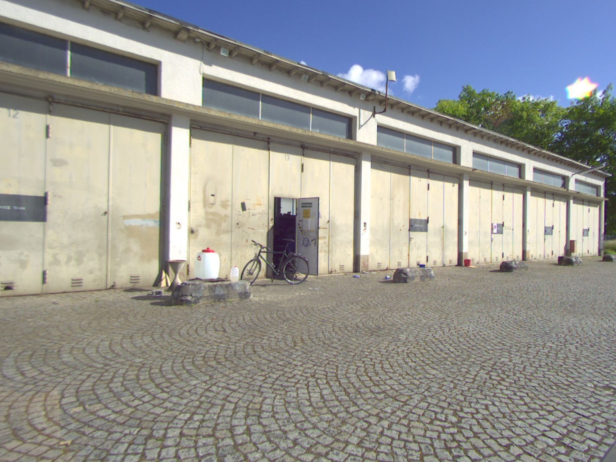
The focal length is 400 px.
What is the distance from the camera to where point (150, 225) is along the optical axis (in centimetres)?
883

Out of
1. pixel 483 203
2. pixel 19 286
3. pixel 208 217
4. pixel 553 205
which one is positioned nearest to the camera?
pixel 19 286

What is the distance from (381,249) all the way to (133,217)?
7896 mm

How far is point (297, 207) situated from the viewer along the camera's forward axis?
11.2 metres

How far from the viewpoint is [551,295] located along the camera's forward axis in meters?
8.90

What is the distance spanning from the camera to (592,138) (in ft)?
94.7

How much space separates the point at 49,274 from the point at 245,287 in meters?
3.79

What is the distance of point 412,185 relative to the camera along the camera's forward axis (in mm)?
14414

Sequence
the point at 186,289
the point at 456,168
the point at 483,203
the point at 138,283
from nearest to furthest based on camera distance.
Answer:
the point at 186,289
the point at 138,283
the point at 456,168
the point at 483,203

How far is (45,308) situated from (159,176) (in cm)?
348

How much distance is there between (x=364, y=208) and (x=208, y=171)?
207 inches

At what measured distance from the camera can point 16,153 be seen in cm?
740

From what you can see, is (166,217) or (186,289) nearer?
(186,289)

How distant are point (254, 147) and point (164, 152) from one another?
232 cm

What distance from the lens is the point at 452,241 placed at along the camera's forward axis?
16.0 m

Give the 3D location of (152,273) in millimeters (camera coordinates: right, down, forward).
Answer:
(-3383, 888, 8839)

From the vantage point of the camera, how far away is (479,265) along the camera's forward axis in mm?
15711

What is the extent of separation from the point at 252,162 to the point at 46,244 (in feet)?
15.8

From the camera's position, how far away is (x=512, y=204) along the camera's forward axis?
19.1 meters

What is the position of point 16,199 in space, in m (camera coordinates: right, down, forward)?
(-5.30, -0.56, 7.41)

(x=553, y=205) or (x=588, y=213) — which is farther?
(x=588, y=213)

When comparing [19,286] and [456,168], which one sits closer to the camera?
[19,286]

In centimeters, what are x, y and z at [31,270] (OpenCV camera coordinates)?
(-512, 71, 756)
